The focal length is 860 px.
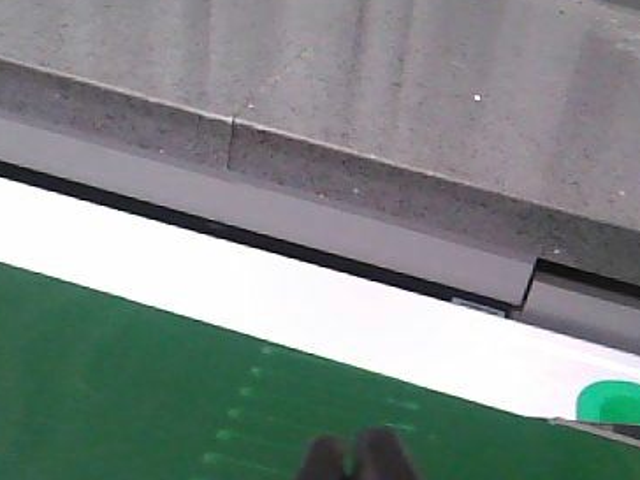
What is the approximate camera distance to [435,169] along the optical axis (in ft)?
1.761

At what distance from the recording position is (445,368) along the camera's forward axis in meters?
0.512

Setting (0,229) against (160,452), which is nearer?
(160,452)

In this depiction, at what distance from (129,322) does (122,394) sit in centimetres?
4.9

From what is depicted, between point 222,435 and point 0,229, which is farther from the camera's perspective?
point 0,229

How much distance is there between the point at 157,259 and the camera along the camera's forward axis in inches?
22.44

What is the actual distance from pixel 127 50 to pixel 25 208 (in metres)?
0.131

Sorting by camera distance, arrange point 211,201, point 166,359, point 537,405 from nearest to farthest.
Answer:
point 166,359 < point 537,405 < point 211,201

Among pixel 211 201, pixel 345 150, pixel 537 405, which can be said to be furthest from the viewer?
pixel 211 201

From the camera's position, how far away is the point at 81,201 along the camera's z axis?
61.4 centimetres

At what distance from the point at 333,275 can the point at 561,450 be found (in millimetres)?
237

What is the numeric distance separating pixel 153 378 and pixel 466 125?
31.8cm

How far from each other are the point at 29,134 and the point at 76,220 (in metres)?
0.068

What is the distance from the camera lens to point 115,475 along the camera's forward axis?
0.329 meters

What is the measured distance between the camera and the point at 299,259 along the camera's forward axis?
0.596m

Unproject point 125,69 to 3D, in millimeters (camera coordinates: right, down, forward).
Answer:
(-130, -114, 592)

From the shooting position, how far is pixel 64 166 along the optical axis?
60.8 centimetres

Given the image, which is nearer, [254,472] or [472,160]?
[254,472]

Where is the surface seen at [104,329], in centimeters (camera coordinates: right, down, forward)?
(-9.8, 4.1, 39.9)

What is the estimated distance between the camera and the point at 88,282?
54.5cm

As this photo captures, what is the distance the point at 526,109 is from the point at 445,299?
16.5cm

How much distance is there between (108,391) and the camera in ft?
1.204

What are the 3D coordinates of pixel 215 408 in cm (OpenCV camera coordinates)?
(-4.4, 7.2, 36.7)
